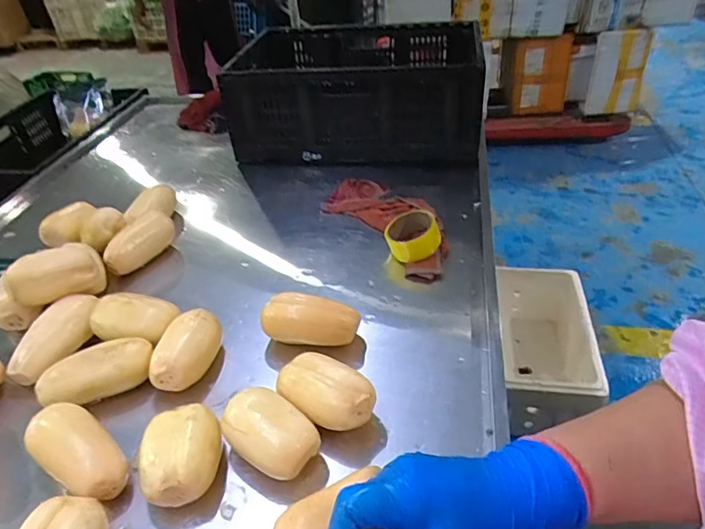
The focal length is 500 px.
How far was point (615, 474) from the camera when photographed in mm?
316

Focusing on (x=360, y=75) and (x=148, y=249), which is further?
(x=360, y=75)

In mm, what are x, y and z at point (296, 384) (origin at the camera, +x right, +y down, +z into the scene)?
(-70, 152, 637)

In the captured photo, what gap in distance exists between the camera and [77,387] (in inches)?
25.95

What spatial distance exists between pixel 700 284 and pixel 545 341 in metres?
0.776

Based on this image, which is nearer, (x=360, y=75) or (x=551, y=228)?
(x=360, y=75)

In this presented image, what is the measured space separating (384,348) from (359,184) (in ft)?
1.518

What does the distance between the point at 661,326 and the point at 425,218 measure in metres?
1.296

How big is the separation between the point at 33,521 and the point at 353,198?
29.89 inches

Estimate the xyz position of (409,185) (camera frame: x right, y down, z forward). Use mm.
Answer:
(142, -197, 1254)

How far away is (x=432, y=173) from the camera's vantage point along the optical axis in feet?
3.948

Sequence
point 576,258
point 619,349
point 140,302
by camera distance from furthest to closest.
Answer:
point 576,258
point 619,349
point 140,302

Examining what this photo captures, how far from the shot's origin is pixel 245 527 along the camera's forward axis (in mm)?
561

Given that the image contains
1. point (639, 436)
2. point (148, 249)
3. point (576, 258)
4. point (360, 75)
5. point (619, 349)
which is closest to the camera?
point (639, 436)

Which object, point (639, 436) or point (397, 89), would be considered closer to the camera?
point (639, 436)

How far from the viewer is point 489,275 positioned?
0.887 m

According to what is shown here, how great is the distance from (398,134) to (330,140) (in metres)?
0.160

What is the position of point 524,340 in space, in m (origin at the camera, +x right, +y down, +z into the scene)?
(0.584, 0.257, 1.707)

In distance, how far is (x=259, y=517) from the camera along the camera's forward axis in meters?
0.566

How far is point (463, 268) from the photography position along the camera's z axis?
891 millimetres

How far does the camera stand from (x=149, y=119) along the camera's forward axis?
146.7 centimetres

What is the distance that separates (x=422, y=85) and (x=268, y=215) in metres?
0.428

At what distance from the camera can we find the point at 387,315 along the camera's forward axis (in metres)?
0.805
